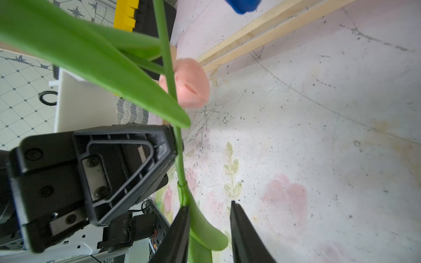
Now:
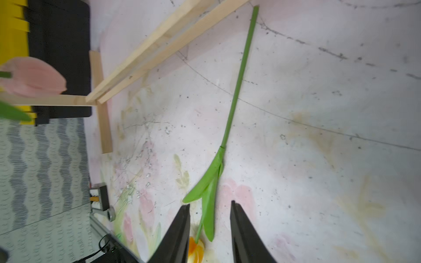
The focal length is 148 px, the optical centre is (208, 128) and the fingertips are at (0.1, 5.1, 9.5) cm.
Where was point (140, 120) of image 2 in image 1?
[201, 108]
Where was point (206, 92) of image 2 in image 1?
[274, 90]
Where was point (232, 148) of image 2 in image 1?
[292, 146]
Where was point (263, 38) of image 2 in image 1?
[352, 42]
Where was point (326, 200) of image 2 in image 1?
[404, 221]
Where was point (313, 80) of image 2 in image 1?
[410, 89]
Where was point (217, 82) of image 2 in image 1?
[288, 81]
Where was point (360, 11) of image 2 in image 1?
out of view
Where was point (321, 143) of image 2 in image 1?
[409, 157]
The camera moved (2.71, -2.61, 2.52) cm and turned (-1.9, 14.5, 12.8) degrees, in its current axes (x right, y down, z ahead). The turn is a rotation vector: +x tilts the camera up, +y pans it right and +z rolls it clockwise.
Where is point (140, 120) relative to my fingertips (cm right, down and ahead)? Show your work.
In image 1: (201, 108)
Lens distortion: small
Corrected for the turn = (201, 108) rotated by (1.9, -14.5, -12.8) degrees = (157, 108)
Parallax in x = 157 − 140 = 17 px
Pixels from centre = 157 − 208 = -51 px
Depth = (focal length × move right − pixels from centre × move ahead) ÷ parallax = (148 × 2.71 − (-51) × 2.52) ÷ 17 = (401.08 − (-128.52)) ÷ 17 = 529.6 ÷ 17 = 31.2 cm
Right of the camera = (x − centre x) × depth ÷ focal length = (140 − 208) × 31.2 ÷ 148 = -14.3 cm
Down from the camera = (y − centre y) × depth ÷ focal length = (120 − 128) × 31.2 ÷ 148 = -1.7 cm
Offset = (right, down, depth) − fingertips = (-14.3, -1.7, 31.2) − (0.1, 5.1, 9.5) = (-14.4, -6.8, 21.7) cm
Is that point where the fingertips would close? no
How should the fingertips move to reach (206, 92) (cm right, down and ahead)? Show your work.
In image 1: (274, 90)
Lens distortion: small
Corrected for the turn = (274, 90) rotated by (1.9, -14.5, -12.8) degrees = (224, 79)
Parallax in x = 224 − 206 = 18 px
Pixels from centre = 224 − 208 = 16 px
Depth = (focal length × move right − pixels from centre × move ahead) ÷ parallax = (148 × 2.71 − 16 × 2.52) ÷ 18 = (401.08 − 40.32) ÷ 18 = 360.76 ÷ 18 = 20.0 cm
Right of the camera ≈ -0.3 cm
Down from the camera ≈ -4.6 cm
Offset = (right, down, depth) − fingertips = (-0.3, -4.6, 20.0) − (0.1, 5.1, 9.5) = (-0.4, -9.7, 10.5) cm
Is that point where the fingertips would close? no
